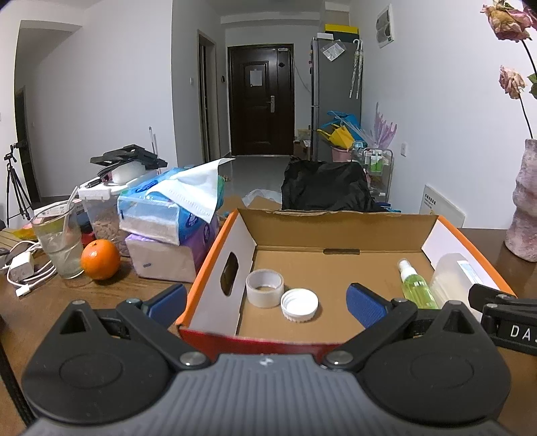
the tape roll at pixel (267, 297) width ... 4 cm.
distance from camera to the small spray bottle at pixel (416, 291) ... 25 cm.
the tape roll at pixel (267, 297) / the cardboard box at pixel (321, 252) distance ... 15 cm.
nearer to lens (the tape roll at pixel (267, 297) / the cardboard box at pixel (321, 252)) ... The tape roll.
